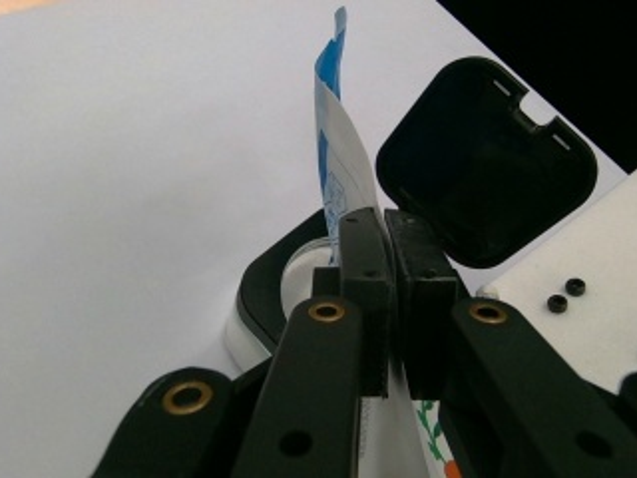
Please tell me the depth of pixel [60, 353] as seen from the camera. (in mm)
216 millimetres
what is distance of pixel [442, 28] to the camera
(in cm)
43.5 centimetres
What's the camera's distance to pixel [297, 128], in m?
0.323 metres
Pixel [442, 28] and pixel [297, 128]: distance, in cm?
22.5 centimetres
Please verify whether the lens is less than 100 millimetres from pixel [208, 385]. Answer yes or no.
yes
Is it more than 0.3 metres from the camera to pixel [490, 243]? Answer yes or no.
no
